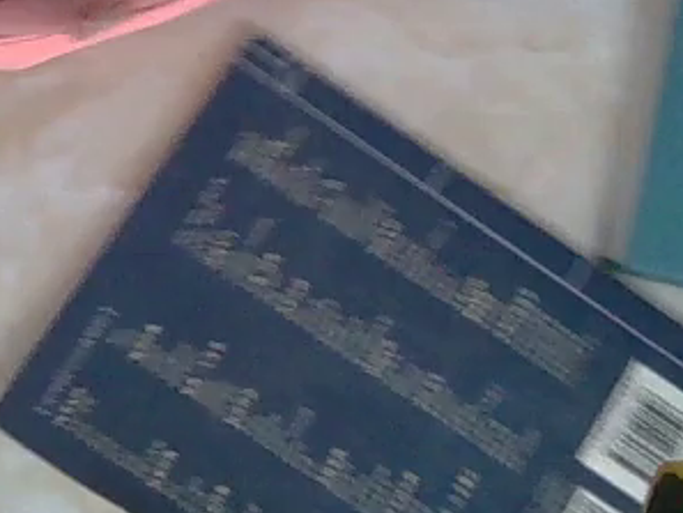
Looking through the camera, the spot at pixel 228,380 is about 250 mm away.
Measured in 3D, the distance from the spot at pixel 49,157 to the spot at pixel 228,380 is 80 mm.
The distance between the lens and the spot at pixel 679,178 is 284 mm.
The spot at pixel 440,461 appears at a camera distance of 265 mm.
The camera is separated from the spot at pixel 256,129 by 255 mm.
The segment joining the spot at pixel 679,178 and the spot at pixel 256,129 has a length of 126 mm.
